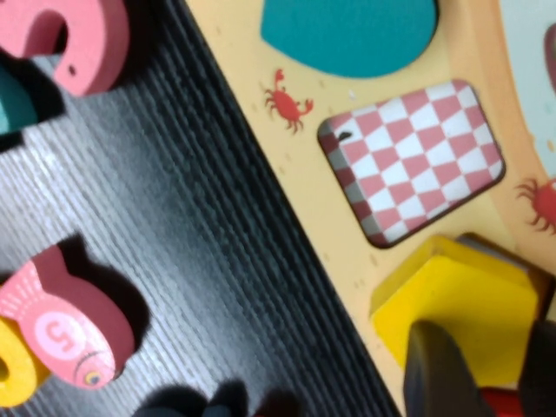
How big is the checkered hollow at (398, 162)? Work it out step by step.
Physical size: about 3.3 cm
Edges: (343, 190), (484, 120)
Apparent size = sqrt((484 - 343)^2 + (190 - 120)^2) = 157 px
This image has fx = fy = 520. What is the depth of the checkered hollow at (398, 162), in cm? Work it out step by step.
Distance from the camera = focal length * physical size / apparent size = 520 * 3.3 / 157 = 10.9 cm
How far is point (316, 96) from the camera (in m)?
0.116
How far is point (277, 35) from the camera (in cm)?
10.6
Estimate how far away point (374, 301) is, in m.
0.125
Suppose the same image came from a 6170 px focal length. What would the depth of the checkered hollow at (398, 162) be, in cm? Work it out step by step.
Distance from the camera = focal length * physical size / apparent size = 6170 * 3.3 / 157 = 129.7 cm
